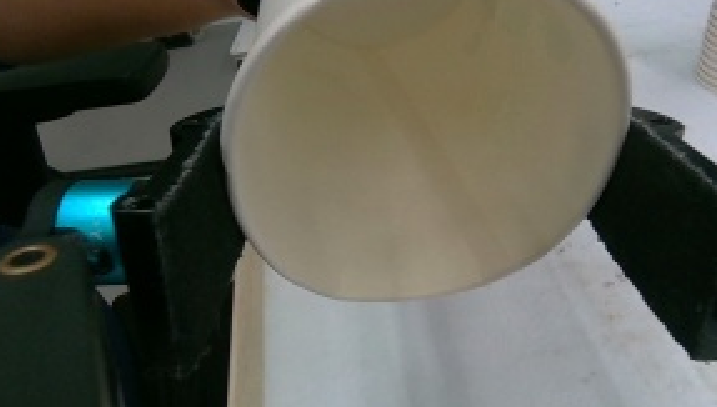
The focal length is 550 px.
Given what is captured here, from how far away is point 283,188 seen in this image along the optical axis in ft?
0.34

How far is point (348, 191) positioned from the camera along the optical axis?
0.12 m

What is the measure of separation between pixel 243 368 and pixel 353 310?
52 millimetres

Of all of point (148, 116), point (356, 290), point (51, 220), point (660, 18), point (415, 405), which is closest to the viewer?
point (51, 220)

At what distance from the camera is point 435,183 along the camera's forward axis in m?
0.13

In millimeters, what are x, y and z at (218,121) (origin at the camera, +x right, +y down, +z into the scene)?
(-25, -15, 100)

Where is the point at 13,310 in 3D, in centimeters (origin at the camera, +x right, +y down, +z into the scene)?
(-3.9, 1.2, 6.3)

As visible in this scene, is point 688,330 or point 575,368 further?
point 575,368

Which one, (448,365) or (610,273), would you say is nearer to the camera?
(448,365)

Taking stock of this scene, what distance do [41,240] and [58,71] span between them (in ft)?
1.33

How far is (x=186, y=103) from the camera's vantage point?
1.88 m

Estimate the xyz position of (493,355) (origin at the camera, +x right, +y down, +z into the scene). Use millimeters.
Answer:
(54, 60, 218)

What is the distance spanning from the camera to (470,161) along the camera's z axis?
128mm

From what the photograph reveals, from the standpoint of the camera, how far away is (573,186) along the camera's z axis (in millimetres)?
107

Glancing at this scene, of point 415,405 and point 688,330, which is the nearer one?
point 688,330

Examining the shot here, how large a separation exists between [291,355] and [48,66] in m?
0.34

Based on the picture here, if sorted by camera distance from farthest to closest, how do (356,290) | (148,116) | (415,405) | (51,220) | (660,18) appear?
1. (148,116)
2. (660,18)
3. (415,405)
4. (356,290)
5. (51,220)

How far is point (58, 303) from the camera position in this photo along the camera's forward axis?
64 millimetres

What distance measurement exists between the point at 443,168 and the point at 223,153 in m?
0.06

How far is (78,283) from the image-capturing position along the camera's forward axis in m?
0.07

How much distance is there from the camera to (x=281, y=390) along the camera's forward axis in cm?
21.8

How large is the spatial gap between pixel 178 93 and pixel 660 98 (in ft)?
6.08

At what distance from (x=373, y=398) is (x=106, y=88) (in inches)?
12.43
